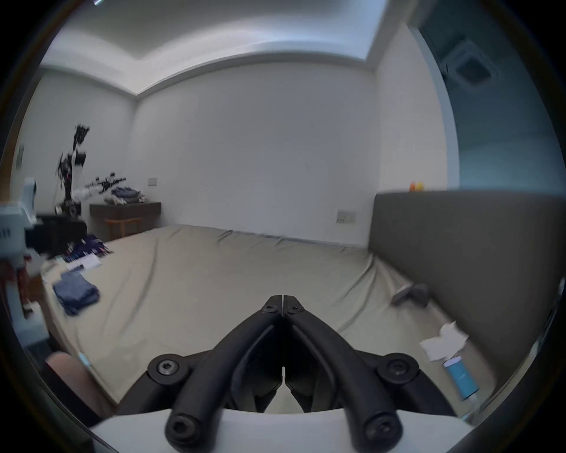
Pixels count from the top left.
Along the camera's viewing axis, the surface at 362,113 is 124 centimeters out.
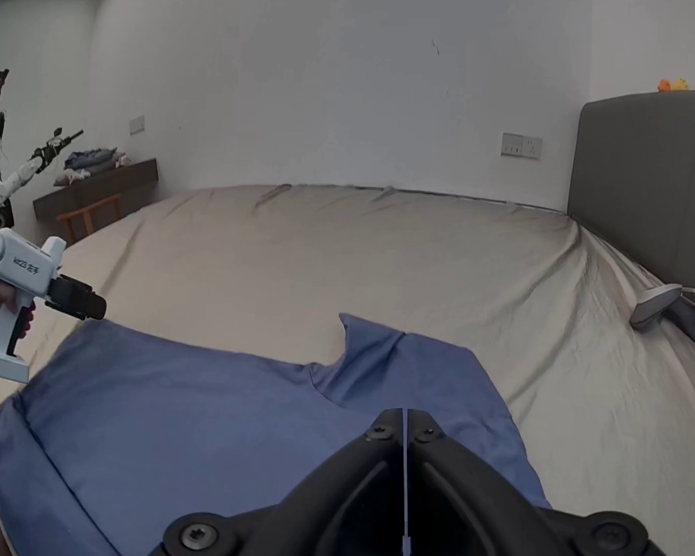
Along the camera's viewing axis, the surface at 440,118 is 108 centimeters out.
